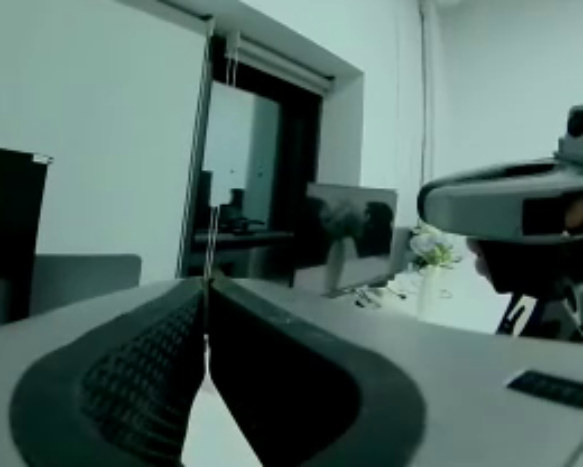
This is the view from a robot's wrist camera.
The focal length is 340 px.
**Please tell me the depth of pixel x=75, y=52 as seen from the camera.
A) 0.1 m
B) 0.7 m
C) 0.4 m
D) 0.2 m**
B)

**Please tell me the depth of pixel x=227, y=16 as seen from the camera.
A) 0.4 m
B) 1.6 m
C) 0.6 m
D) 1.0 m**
D)

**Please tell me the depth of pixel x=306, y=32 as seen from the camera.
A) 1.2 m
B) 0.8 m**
A)

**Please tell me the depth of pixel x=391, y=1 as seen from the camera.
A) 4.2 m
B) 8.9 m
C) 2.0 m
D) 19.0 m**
C)

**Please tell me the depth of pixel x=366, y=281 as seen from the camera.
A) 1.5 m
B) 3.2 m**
A)

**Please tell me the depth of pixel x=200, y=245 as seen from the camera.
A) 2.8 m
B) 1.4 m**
B)

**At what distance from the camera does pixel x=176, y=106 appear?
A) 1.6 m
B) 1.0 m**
B)

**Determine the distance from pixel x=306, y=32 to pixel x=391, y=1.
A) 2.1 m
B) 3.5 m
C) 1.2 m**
C)

